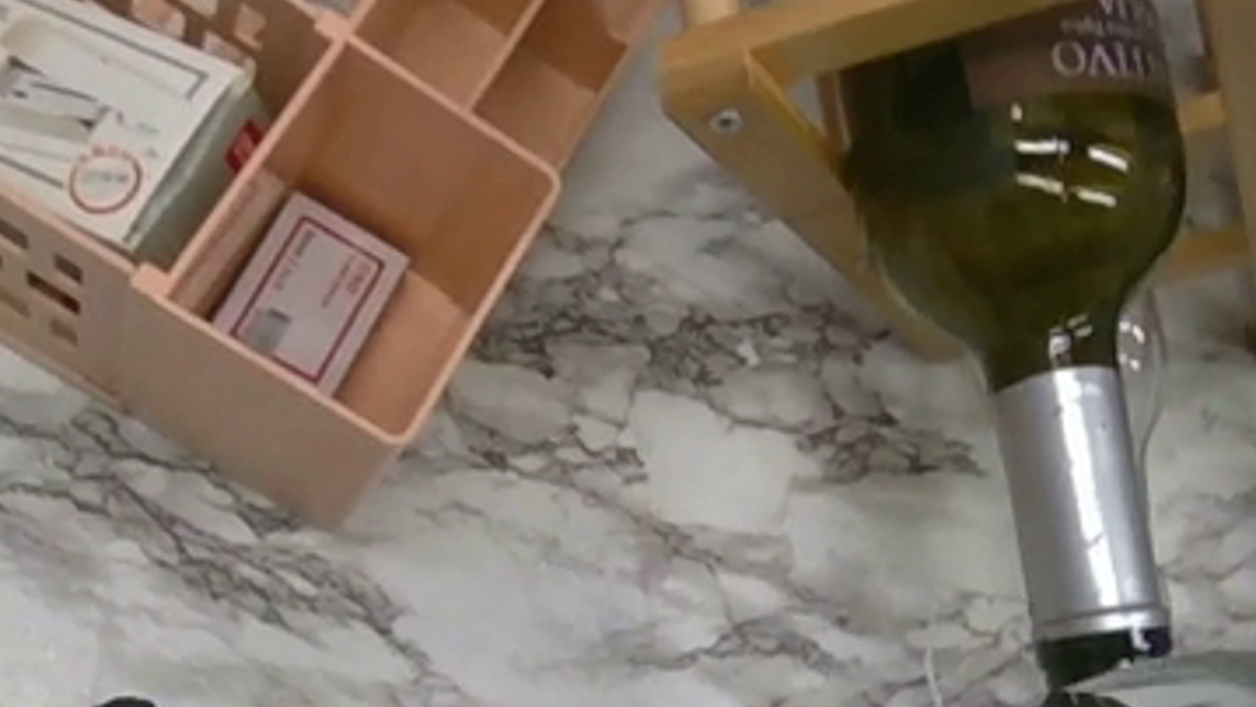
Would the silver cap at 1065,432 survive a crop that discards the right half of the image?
No
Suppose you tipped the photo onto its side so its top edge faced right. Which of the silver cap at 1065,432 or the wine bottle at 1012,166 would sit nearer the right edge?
The wine bottle
